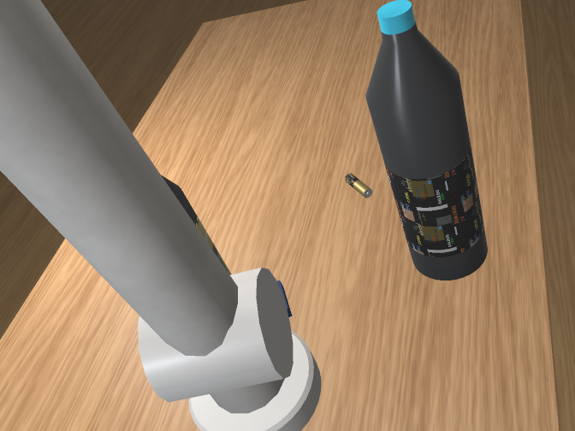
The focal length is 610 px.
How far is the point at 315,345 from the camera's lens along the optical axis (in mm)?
683

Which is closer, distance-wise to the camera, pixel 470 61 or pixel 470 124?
pixel 470 124

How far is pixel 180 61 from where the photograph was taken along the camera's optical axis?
136.1cm

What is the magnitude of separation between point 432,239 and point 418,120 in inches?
6.08

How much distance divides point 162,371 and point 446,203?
316mm

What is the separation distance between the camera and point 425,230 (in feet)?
2.10

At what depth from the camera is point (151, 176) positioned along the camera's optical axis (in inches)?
16.83

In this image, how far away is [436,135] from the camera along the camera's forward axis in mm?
555

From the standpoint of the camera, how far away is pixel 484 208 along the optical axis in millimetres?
747

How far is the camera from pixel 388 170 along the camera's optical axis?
619 millimetres

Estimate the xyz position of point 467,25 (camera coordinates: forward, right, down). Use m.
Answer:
(1.076, 0.320, -0.338)

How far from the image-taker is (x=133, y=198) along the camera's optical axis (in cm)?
41.0

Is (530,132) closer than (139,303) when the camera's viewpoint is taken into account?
No

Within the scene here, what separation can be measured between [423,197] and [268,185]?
1.186ft

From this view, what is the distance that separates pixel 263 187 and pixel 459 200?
0.38 meters

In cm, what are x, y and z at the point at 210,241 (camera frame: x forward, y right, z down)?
(69.0, -8.7, 2.9)

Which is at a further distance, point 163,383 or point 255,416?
point 255,416
